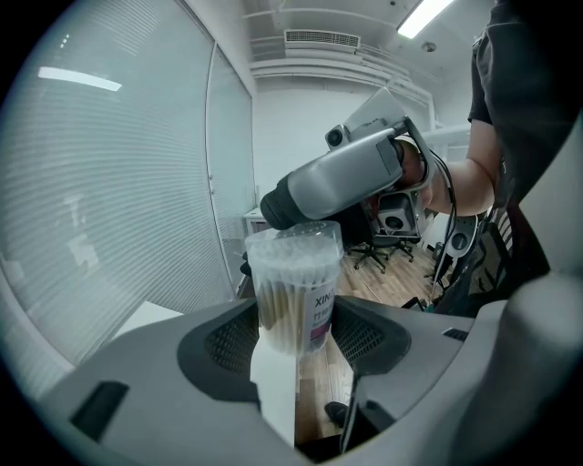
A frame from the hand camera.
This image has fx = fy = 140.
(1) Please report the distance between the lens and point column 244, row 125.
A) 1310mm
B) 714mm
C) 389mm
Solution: A
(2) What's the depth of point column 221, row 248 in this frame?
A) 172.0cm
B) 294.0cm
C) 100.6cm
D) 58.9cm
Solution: C
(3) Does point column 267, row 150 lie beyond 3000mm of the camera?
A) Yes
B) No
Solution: B
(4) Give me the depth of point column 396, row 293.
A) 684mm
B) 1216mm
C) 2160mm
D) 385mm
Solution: B
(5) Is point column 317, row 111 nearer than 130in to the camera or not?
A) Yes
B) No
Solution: A
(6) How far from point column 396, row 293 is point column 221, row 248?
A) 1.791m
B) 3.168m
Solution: A
